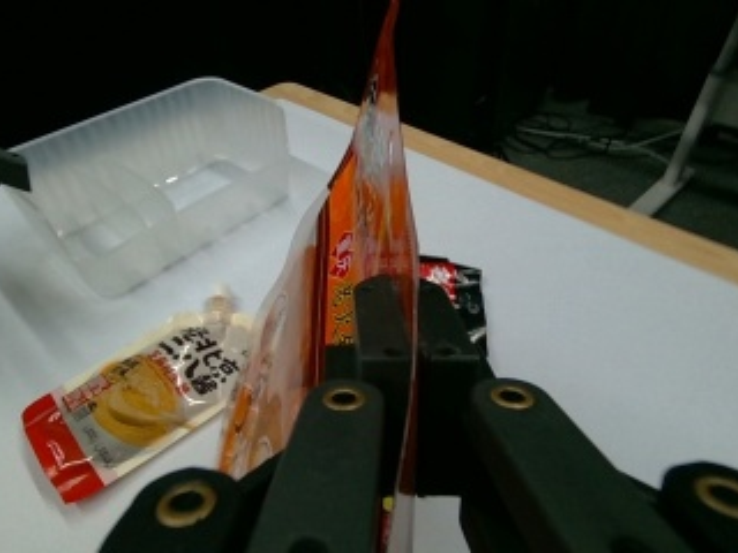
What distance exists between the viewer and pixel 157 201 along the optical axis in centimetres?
42.3

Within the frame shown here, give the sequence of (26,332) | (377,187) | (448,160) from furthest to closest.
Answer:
1. (448,160)
2. (26,332)
3. (377,187)

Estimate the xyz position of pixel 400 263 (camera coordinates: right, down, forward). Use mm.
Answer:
(6, -2, 92)

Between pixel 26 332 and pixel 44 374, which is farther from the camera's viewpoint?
pixel 26 332

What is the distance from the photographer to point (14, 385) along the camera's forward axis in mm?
351

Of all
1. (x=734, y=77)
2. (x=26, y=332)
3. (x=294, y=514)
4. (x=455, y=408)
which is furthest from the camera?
(x=734, y=77)

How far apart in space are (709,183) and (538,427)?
6.680 feet

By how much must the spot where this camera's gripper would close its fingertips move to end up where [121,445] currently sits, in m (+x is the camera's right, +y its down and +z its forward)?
(-0.156, 0.097, 0.187)

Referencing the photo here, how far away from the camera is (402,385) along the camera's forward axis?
0.075 meters

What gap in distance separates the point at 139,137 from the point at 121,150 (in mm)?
23

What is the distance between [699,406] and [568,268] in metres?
0.144

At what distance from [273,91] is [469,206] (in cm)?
41.7

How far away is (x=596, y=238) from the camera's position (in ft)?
1.512

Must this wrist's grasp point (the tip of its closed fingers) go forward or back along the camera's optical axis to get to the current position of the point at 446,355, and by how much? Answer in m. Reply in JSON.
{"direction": "back", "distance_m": 0.034}

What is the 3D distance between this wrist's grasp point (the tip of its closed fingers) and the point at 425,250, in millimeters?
344

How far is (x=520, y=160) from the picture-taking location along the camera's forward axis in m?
1.878

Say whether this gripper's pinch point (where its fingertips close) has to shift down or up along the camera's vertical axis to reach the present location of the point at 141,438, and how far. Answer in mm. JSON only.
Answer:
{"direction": "down", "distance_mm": 95}

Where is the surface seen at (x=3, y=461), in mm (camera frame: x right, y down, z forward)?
(-232, 118, 309)

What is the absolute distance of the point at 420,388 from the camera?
7.6cm

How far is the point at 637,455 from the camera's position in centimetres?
30.8

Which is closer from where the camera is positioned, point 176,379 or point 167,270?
point 176,379

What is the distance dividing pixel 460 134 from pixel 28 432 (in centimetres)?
172.8

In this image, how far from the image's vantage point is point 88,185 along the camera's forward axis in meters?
0.477

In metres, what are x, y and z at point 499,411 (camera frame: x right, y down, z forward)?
(0.017, 0.018, 0.066)

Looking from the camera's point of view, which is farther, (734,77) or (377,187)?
(734,77)

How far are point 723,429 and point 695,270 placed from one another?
158 mm

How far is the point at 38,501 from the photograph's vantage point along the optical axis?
0.290m
